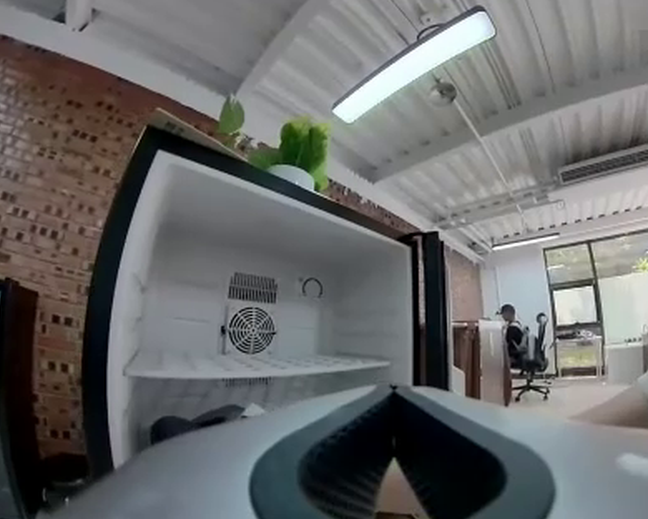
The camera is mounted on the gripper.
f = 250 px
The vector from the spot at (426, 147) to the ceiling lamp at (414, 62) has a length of 1.3 m.
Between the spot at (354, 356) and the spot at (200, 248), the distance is 0.3 m.
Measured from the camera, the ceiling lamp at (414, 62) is 1.2 m away.
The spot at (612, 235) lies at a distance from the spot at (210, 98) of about 5.8 m.
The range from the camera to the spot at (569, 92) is 1.2 m.
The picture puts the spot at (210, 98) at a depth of 1.8 m.
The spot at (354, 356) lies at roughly 0.5 m from the camera.
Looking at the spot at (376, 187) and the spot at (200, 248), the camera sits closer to the spot at (200, 248).
